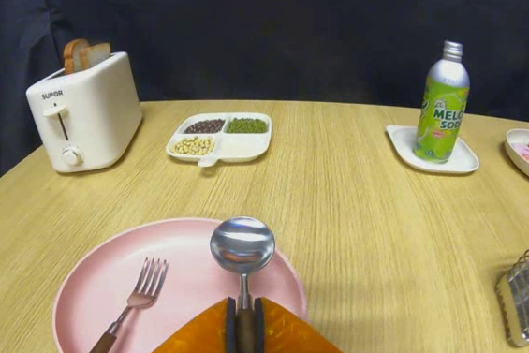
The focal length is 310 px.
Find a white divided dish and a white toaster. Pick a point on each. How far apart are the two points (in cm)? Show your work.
White divided dish: pixel (220, 138), depth ≈ 47.8 cm
White toaster: pixel (85, 114), depth ≈ 38.3 cm
Offset across the image ≈ 18.8 cm
Depth offset = 47.8 − 38.3 = 9.5 cm
Straight-line distance = √(offset across the image² + depth offset²) = √(18.8² + 9.5²) = 21.1 cm
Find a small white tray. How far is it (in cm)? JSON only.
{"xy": [459, 161], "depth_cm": 38.9}
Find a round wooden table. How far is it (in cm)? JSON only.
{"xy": [368, 247], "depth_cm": 28.0}
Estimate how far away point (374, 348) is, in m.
0.18
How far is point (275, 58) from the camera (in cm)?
67.5
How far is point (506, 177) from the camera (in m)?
0.35
